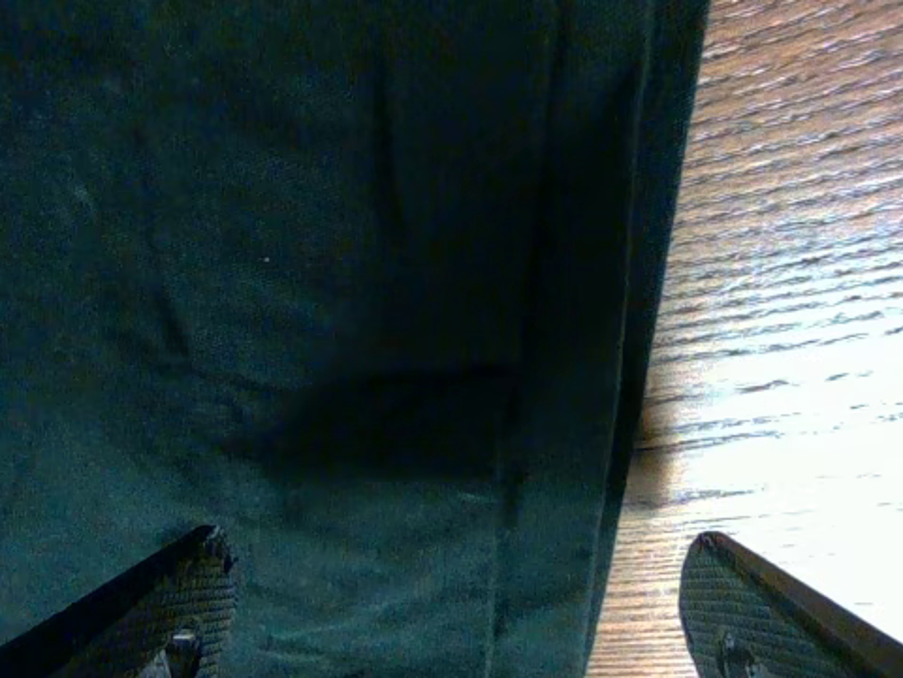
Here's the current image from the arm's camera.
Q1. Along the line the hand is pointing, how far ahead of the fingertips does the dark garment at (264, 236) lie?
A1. The dark garment at (264, 236): 23 mm.

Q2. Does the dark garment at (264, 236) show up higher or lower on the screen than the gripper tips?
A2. The dark garment at (264, 236) is higher in the camera image.

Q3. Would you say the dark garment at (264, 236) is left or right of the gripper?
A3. left

